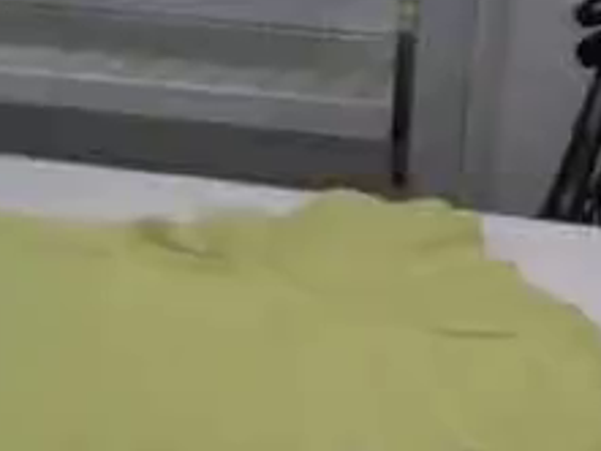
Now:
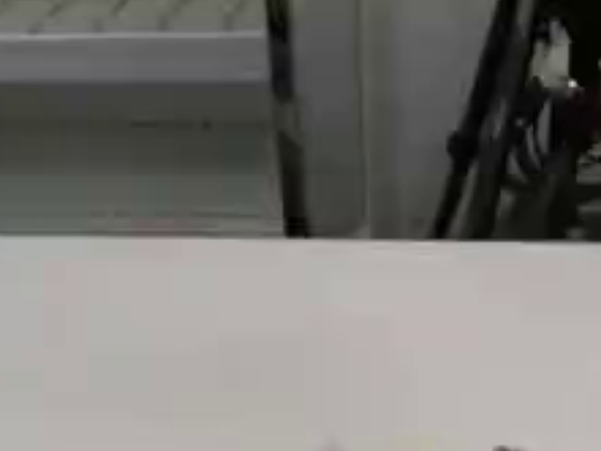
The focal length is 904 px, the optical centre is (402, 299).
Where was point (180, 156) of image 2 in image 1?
hidden
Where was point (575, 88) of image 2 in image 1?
out of view
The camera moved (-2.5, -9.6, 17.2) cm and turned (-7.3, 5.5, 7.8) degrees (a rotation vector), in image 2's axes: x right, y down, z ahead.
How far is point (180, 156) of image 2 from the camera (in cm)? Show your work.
Match in image 1: hidden, so can't triangulate
Depth ~ 117.7 cm
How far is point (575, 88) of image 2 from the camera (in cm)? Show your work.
Match in image 1: out of view, so can't triangulate
Depth ~ 78.4 cm
